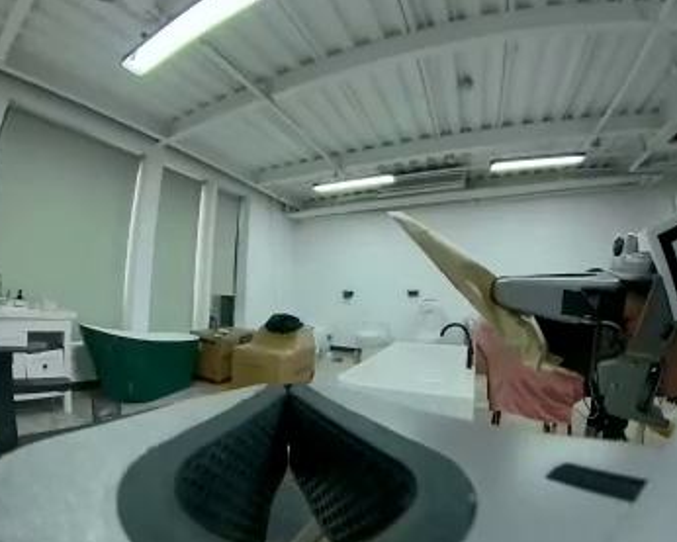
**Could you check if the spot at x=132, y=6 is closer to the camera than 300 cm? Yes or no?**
yes

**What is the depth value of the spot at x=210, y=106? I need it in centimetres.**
Somewhere near 259.7 cm.

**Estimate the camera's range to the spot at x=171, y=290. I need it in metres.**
Roughly 3.377 m.

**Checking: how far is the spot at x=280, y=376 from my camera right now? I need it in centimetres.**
Close to 287.2 cm.

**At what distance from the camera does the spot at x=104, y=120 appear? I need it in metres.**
The spot at x=104, y=120 sits about 2.305 m away.

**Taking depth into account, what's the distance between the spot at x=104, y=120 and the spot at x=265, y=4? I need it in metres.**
My estimate is 2.207 m.

